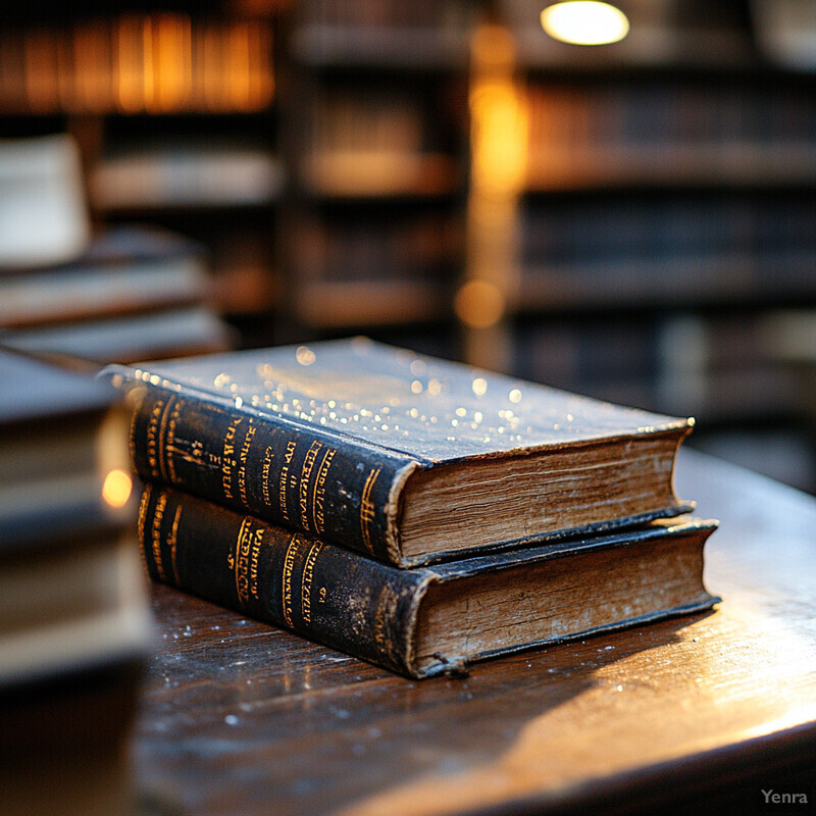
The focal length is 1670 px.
Query: Tell me the width of the book spine located at <271, 468> in the real world.
A: 9.0 cm
B: 3.8 cm
C: 5.9 cm
D: 2.5 cm
Result: B
Query: Looking at this picture, how long is the bottom book located at <424, 595>?
A: 48.4 cm
B: 22.6 cm
Result: B
Query: I'd like the real length of the old book located at <399, 449>, please.
A: 22.6 cm
B: 31.6 cm
C: 44.3 cm
Result: A
